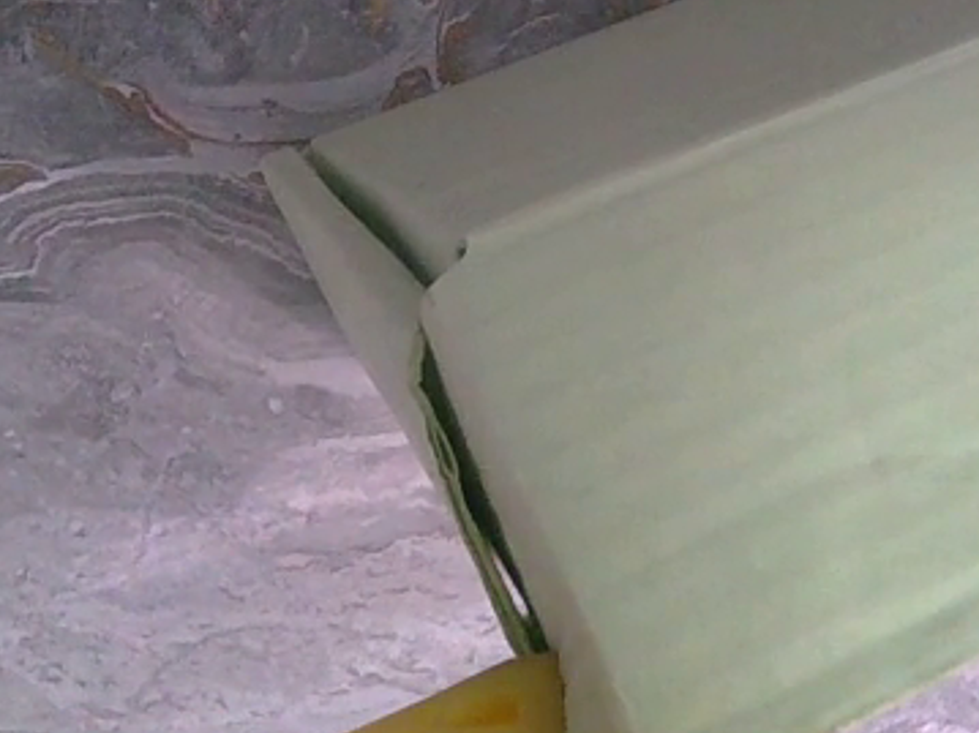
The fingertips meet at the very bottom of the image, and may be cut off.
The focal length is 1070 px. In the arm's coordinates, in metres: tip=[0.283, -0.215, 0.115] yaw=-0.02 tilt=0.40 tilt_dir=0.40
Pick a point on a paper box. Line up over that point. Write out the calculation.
Paper box: pixel (890, 344)
Spot straight below the gripper: (349, 366)
Gap right in the image: about 0.017 m
Gap up in the image: about 0.037 m
Image right, in the arm's axes = (cos(yaw), sin(yaw)) = (cos(-0.02), sin(-0.02)) = (1.000, -0.020)
Image up, in the arm's axes = (-sin(yaw), cos(yaw)) = (0.020, 1.000)
Move = gap right * image right + gap up * image up = 0.017 * (1.000, -0.020) + 0.037 * (0.020, 1.000) = (0.018, 0.037) m
New position = tip + move = (0.283, -0.215) + (0.018, 0.037) = (0.301, -0.178) m
Distance to move = sqrt(0.018^2 + 0.037^2) = 0.041 m
Lined up already (within 0.02 m)? 0.041 >= 0.02, so no
